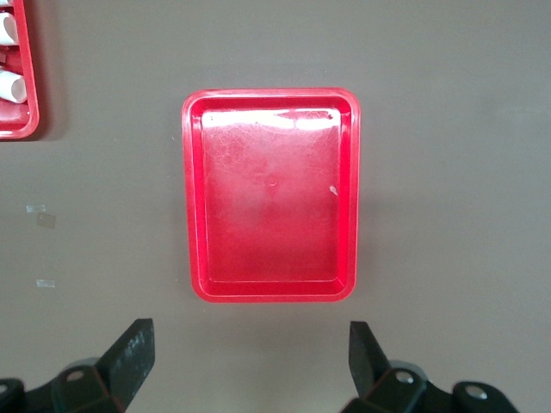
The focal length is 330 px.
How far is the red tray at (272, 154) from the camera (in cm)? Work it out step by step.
Actual span ≈ 33.0 cm
Edge pixels: (271, 89), (271, 301)
Span in the image = 301 − 89 = 212 px
Depth = focal length × actual span ÷ span in the image = 330 × 33.0 ÷ 212 = 51.4 cm
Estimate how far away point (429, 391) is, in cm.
10.1
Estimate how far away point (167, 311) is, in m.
0.578
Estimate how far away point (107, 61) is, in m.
0.510
